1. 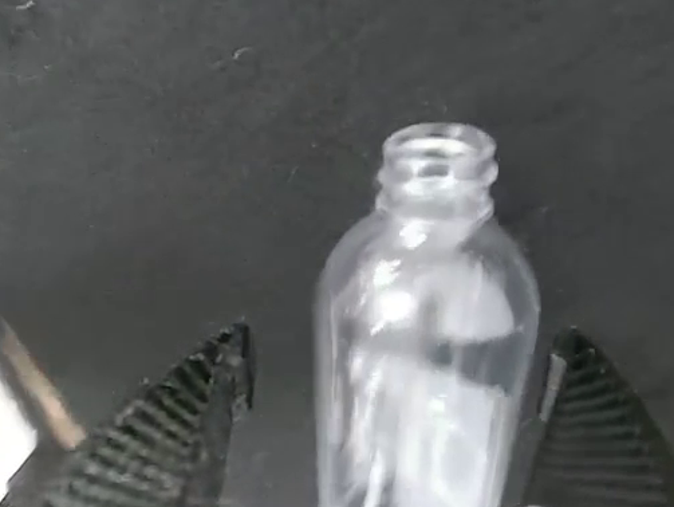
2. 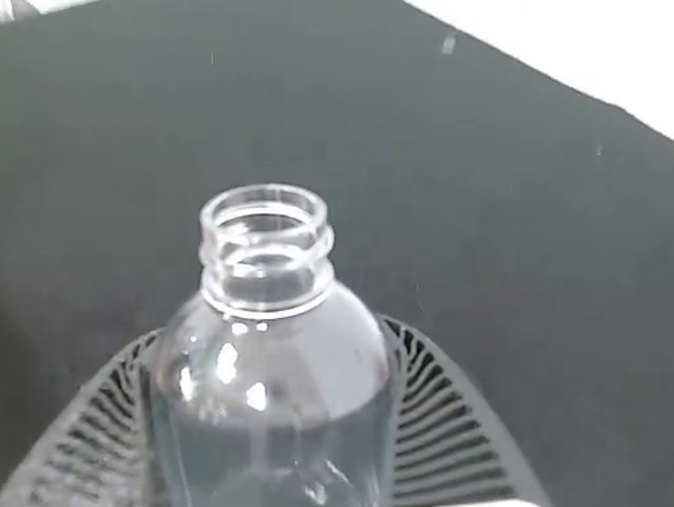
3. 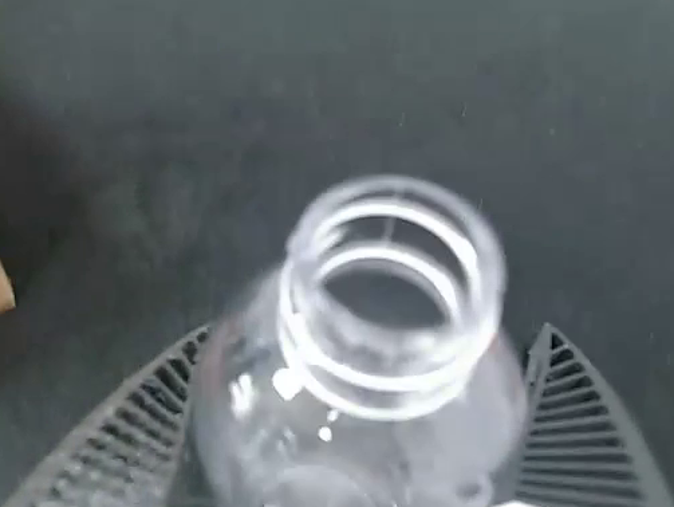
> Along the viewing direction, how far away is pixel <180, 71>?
About 238 mm.
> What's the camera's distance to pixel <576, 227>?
The camera is 206 mm from pixel <576, 227>.
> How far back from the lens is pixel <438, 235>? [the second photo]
Depth: 274 mm.
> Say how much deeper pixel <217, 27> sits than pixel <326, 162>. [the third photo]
It's 42 mm farther away.
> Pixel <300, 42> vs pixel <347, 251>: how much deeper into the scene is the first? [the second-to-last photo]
Around 130 mm deeper.
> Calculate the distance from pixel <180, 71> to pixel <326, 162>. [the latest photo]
They're about 74 mm apart.
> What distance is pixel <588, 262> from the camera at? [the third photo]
Depth: 198 mm.
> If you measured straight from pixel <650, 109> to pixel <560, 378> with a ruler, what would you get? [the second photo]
approx 227 mm
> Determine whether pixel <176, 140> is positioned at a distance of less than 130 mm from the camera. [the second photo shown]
no
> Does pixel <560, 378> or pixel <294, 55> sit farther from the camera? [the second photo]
That's pixel <294, 55>.
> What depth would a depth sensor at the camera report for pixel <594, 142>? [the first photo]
Depth: 123 mm.
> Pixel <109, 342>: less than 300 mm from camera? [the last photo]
yes
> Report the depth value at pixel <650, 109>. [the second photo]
379 mm, roughly.
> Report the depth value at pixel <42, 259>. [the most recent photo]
Close to 181 mm.
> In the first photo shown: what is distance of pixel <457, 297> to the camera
The depth is 128 mm.
